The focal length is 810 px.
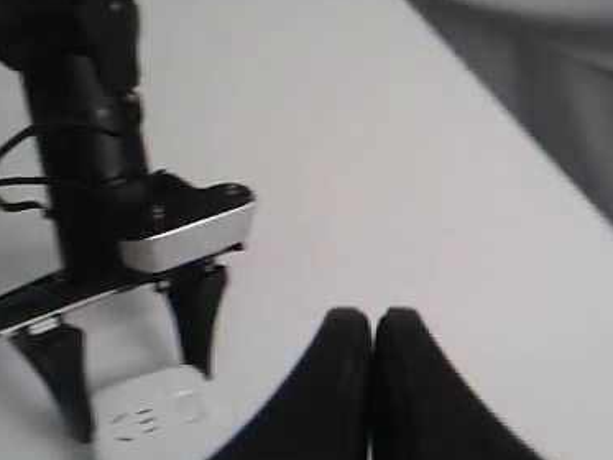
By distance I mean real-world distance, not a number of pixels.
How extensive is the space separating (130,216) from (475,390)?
289 mm

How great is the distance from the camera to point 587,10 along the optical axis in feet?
4.03

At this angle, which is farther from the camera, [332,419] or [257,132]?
[257,132]

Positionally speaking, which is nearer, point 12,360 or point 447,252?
point 12,360

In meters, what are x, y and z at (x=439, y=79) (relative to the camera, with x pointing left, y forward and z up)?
(-0.140, 0.839, 0.158)

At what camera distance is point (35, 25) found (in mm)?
433

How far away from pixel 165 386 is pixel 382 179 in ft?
0.96

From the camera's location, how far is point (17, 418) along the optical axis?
1.668 feet

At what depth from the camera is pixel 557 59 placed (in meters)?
1.31

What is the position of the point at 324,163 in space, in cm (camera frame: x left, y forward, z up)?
(-1.6, 71.4, 5.9)

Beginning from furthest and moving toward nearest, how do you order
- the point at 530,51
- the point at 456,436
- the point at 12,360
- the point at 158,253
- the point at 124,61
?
the point at 530,51, the point at 12,360, the point at 124,61, the point at 158,253, the point at 456,436

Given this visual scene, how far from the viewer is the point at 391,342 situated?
105 mm

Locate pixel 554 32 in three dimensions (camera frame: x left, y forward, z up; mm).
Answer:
(-407, 1293, 325)

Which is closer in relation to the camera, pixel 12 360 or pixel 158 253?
pixel 158 253

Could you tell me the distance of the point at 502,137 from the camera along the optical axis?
78.8cm

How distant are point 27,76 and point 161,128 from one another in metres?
0.26

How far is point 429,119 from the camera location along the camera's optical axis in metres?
0.79

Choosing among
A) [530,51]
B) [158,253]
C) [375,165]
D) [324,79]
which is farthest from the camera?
[530,51]

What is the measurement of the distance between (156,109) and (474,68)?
2.895 ft

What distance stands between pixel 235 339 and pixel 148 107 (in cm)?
25.6

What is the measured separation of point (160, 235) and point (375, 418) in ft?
1.03

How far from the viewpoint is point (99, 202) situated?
1.491 feet

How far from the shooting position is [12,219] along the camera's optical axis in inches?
24.07
